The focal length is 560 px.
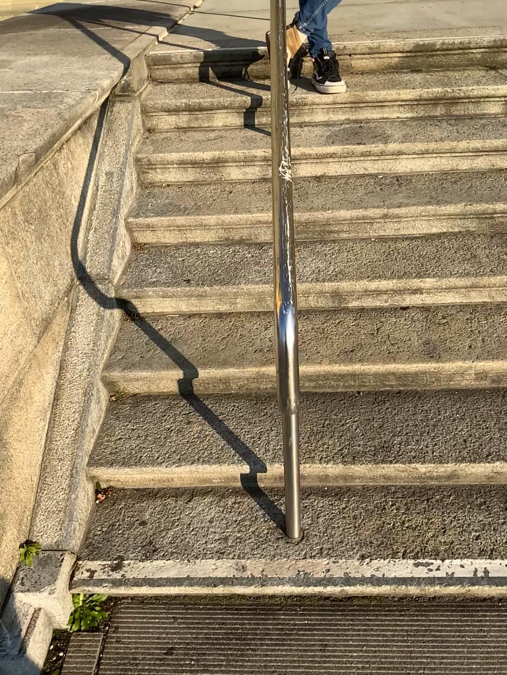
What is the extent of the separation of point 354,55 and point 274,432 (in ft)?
6.77

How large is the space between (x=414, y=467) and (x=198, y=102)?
1.85 m

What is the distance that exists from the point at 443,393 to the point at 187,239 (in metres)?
1.12

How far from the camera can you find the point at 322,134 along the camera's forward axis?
2.45m

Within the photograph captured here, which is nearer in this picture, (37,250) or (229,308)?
(37,250)

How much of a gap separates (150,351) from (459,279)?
112 cm

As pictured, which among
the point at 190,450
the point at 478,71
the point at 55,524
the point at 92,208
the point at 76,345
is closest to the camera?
the point at 55,524

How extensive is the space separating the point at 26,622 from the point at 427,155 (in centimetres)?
219

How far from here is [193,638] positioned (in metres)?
1.51

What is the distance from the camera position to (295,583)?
4.99 ft

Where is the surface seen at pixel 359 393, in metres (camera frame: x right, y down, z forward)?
(0.37, 0.22, 1.92)

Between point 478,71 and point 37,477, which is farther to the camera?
point 478,71

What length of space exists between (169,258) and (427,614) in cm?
147

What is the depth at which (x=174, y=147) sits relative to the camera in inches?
96.7

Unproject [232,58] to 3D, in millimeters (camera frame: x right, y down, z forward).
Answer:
(-99, -1347, 2764)

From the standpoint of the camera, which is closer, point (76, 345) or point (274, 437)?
point (274, 437)

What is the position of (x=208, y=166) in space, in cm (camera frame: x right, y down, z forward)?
(-19, -71, 241)

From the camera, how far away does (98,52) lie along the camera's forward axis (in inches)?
98.3

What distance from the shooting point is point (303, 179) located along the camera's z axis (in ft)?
7.58

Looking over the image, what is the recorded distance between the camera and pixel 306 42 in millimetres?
2436

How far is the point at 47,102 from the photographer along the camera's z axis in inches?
71.0

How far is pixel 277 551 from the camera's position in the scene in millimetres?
1576

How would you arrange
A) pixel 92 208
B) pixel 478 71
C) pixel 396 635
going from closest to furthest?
pixel 396 635
pixel 92 208
pixel 478 71
